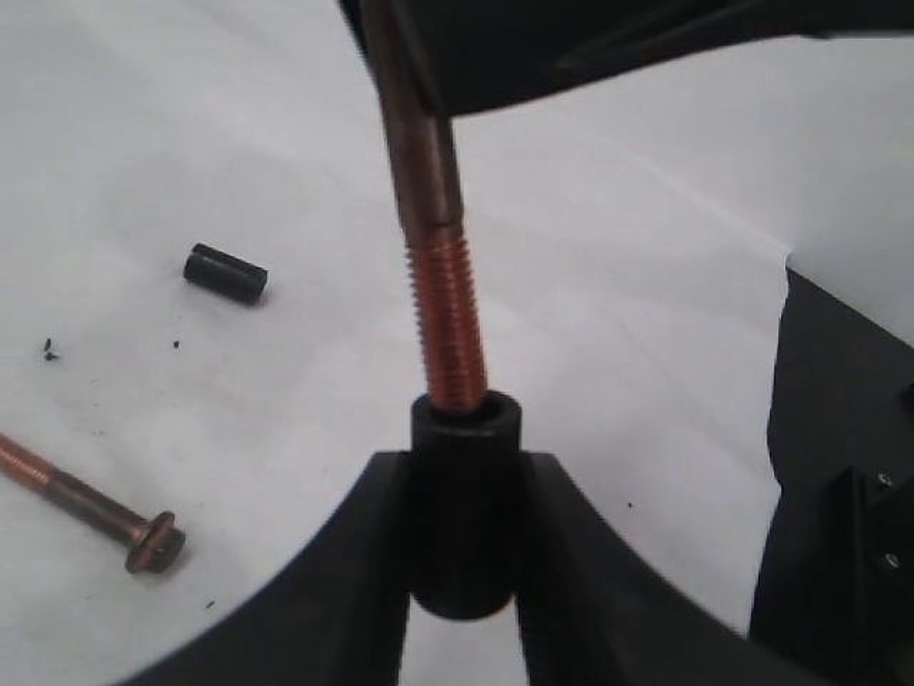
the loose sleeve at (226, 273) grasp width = 0.7 inches
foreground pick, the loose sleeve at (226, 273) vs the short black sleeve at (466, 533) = the short black sleeve
